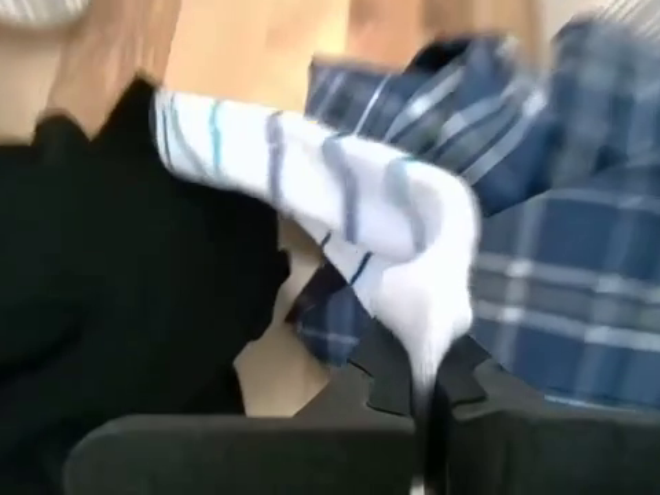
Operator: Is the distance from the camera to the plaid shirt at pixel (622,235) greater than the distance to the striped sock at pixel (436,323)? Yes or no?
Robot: yes
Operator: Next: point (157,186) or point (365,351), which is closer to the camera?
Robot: point (365,351)
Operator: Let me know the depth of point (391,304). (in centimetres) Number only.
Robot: 9.3
